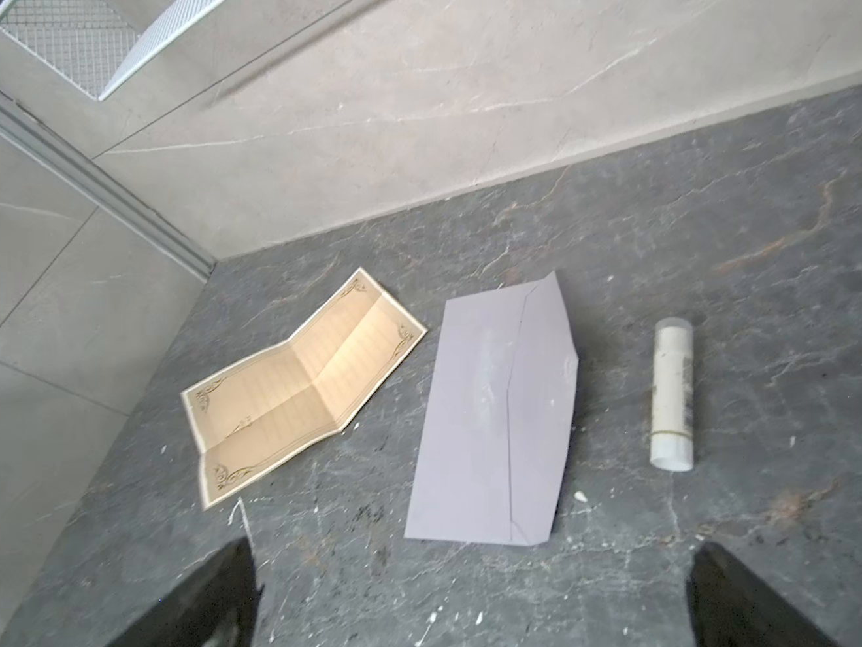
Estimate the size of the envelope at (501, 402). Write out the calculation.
True size ≈ 21.6 cm
Edges: (477, 542), (522, 284)
Size in pixels = √((522 − 477)² + (542 − 284)²) = 262 px
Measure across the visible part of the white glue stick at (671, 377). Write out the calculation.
True size ≈ 10.0 cm
Edges: (671, 317), (671, 471)
Size in pixels = 471 − 317 = 154 px
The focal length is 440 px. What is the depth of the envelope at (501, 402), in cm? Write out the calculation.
Depth = focal length × true size ÷ size in pixels = 440 × 21.6 ÷ 262 = 36.3 cm
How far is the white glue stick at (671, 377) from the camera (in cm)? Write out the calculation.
Depth = focal length × true size ÷ size in pixels = 440 × 10.0 ÷ 154 = 28.6 cm
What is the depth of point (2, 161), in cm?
65.2
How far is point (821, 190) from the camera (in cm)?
34.4
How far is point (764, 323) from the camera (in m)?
0.31
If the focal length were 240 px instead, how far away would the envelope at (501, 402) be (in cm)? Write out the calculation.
Depth = focal length × true size ÷ size in pixels = 240 × 21.6 ÷ 262 = 19.8 cm
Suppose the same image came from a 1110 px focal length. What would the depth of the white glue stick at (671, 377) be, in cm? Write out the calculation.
Depth = focal length × true size ÷ size in pixels = 1110 × 10.0 ÷ 154 = 72.1 cm
